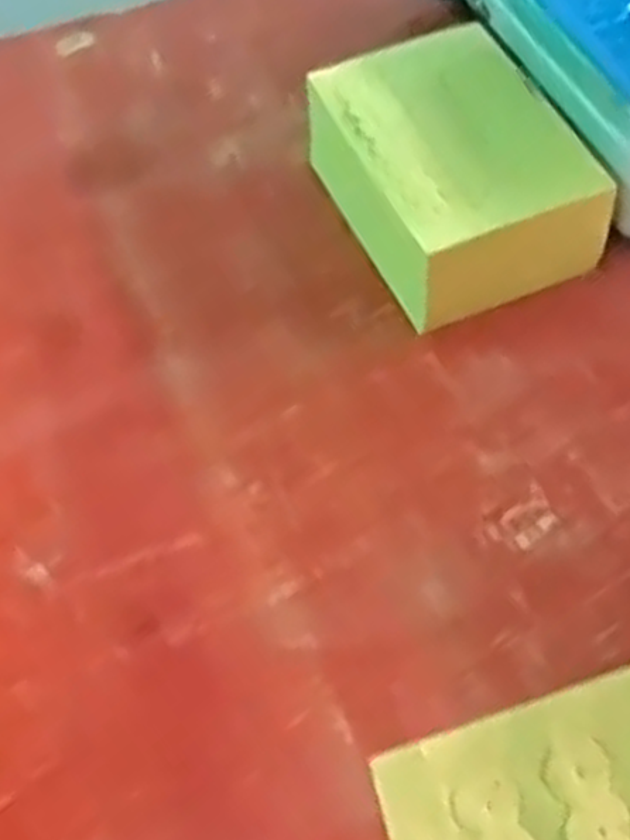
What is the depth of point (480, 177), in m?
0.605
